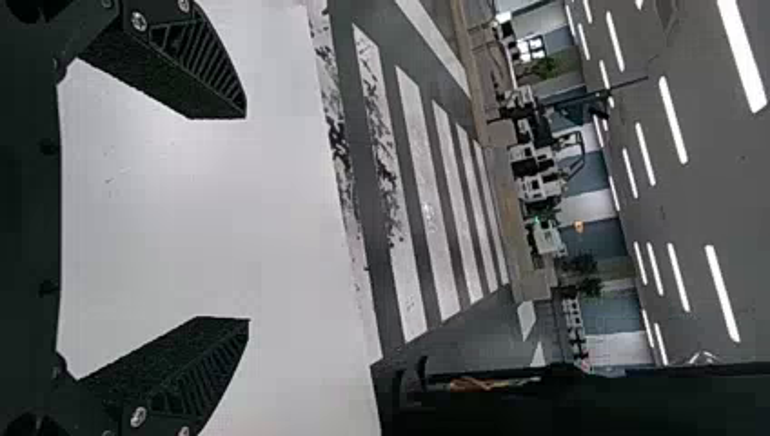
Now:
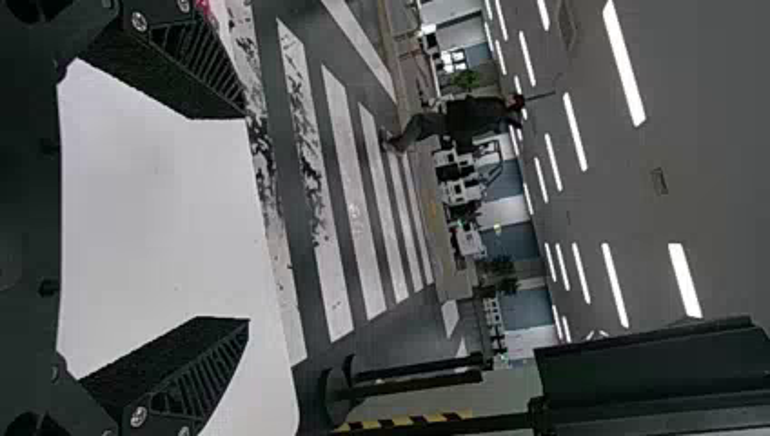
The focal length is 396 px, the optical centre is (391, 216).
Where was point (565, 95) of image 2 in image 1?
[661, 79]
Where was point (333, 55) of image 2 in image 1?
[406, 56]
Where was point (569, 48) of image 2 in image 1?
[667, 27]
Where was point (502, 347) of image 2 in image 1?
[582, 352]
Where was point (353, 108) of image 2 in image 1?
[427, 107]
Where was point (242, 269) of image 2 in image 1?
[328, 293]
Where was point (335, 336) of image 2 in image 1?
[409, 337]
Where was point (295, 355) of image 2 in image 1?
[371, 355]
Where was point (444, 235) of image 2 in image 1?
[520, 233]
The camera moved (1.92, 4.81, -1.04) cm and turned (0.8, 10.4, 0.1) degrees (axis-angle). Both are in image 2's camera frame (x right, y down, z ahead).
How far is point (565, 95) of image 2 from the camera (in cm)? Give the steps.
Match in image 1: (661, 79)
Lens distortion: small
Corrected for the turn = (661, 79) rotated by (-0.8, -10.4, -0.1) degrees = (565, 98)
Shift in y = 98 - 95 = 3 px, too small to triangulate
Depth by eye ~ 616.7 cm
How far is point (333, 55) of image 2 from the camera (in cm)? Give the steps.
Match in image 1: (406, 56)
Lens distortion: small
Corrected for the turn = (406, 56) rotated by (-0.8, -10.4, -0.1) degrees = (334, 61)
Shift in y = 61 - 55 = 6 px, too small to triangulate
Depth by eye ~ 386.8 cm
